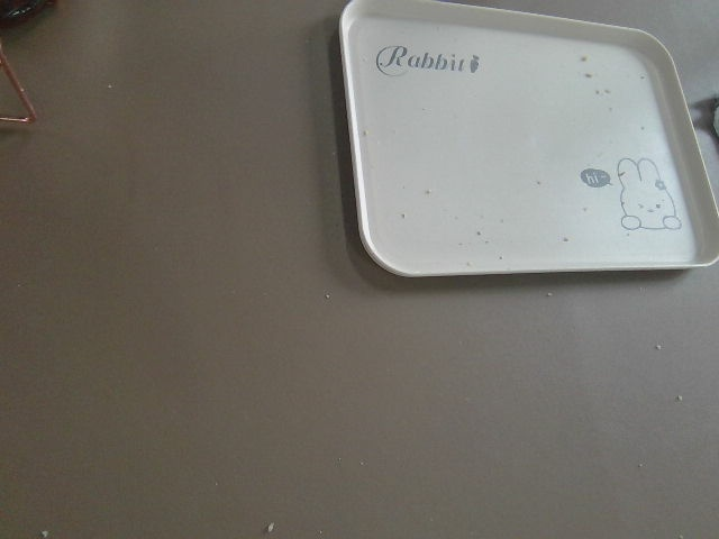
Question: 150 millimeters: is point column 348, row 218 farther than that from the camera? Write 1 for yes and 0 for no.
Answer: 1

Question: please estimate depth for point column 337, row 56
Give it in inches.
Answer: 15.1 inches.

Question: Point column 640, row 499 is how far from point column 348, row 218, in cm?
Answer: 27.3 centimeters.

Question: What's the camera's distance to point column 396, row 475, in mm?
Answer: 312 millimeters.

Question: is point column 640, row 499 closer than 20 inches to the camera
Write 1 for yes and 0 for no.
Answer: 1

